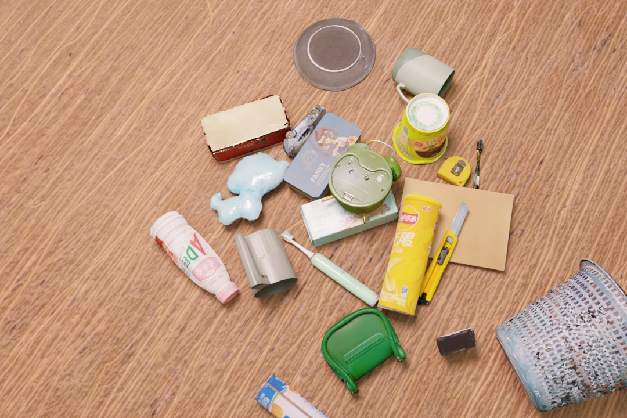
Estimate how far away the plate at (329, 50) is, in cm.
113.4
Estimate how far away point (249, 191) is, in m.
1.01
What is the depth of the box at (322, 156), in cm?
104.2
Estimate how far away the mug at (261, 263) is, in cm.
95.6
